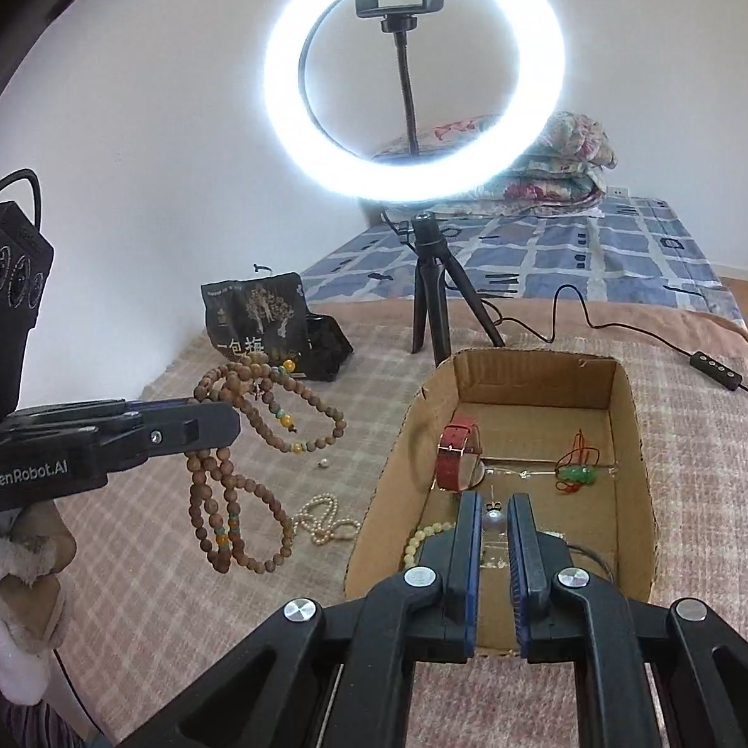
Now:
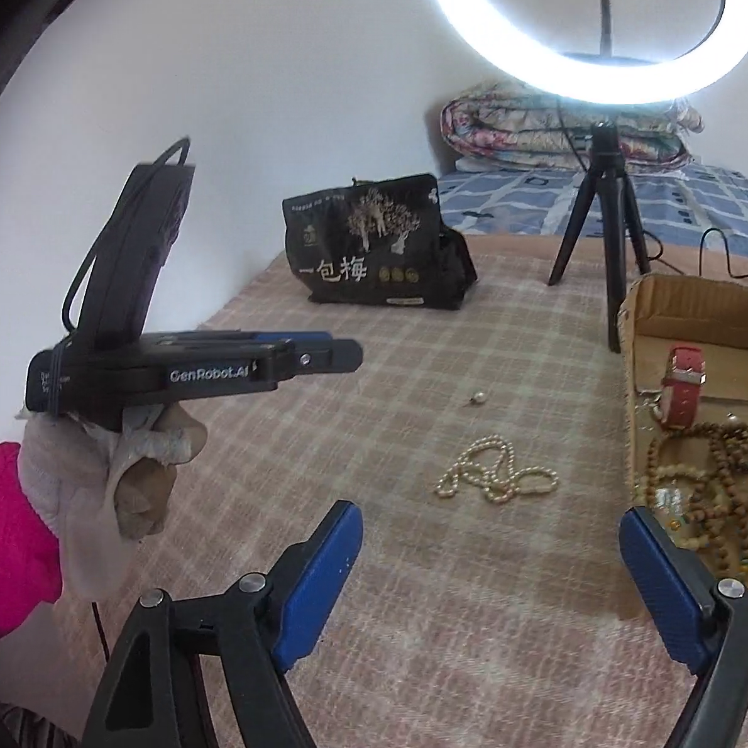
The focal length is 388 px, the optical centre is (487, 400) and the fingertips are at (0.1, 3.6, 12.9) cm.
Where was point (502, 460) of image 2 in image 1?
[328, 513]
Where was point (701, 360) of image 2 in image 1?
[465, 436]
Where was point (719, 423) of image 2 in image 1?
[507, 484]
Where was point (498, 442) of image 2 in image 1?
[328, 499]
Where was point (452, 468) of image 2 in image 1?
[294, 517]
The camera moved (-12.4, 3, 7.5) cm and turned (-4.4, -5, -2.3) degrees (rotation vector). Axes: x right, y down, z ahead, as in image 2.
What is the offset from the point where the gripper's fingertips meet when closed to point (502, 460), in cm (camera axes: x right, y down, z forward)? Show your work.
Same point in image 1: (328, 513)
Lens distortion: too large to triangulate
Estimated depth: about 25.4 cm
Right of the camera = (x - centre x) * depth / focal length = (502 - 487) * 25.4 / 388 = 1.0 cm
Down from the camera = (y - centre y) * depth / focal length = (460 - 400) * 25.4 / 388 = 3.9 cm
From the fingertips = (right, down, depth) - fingertips = (1.0, 3.9, 25.4) - (0.1, 3.6, 12.9) = (0.9, 0.3, 12.5) cm
Between the fingers? no
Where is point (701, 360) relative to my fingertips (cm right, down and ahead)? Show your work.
Same point in image 1: (465, 436)
Lens distortion: too large to triangulate
Estimated depth: about 21.2 cm
Right of the camera: about 13.2 cm
Down from the camera: about -2.5 cm
From the fingertips = (right, down, depth) - fingertips = (13.2, -2.5, 21.2) - (0.1, 3.6, 12.9) = (13.1, -6.1, 8.3) cm
Between the fingers? no
